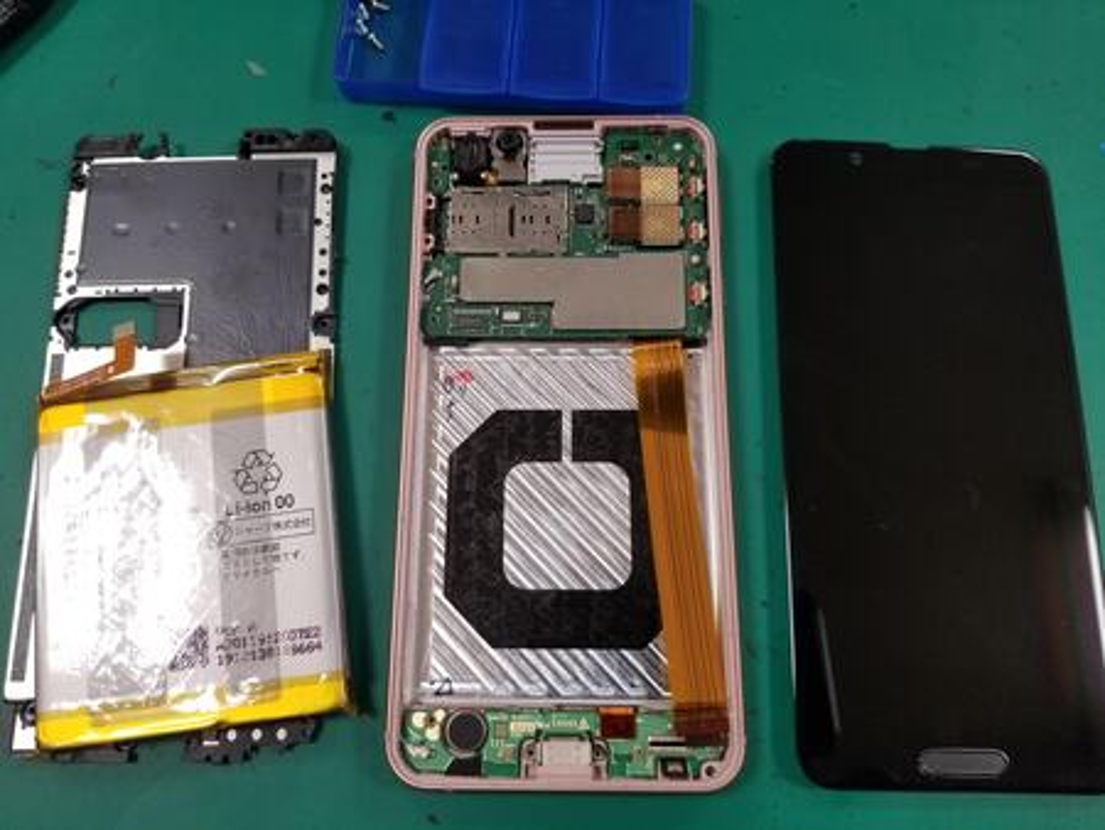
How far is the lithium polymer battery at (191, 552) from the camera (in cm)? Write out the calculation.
Endpoints: (233, 365), (230, 726)
Actual span ≈ 8.1 cm
Apparent span = √((233 − 230)² + (726 − 365)²) = 361 px
Focal length ≈ 830 px
Depth = focal length × actual span / apparent span = 830 × 8.1 / 361 = 18.6 cm
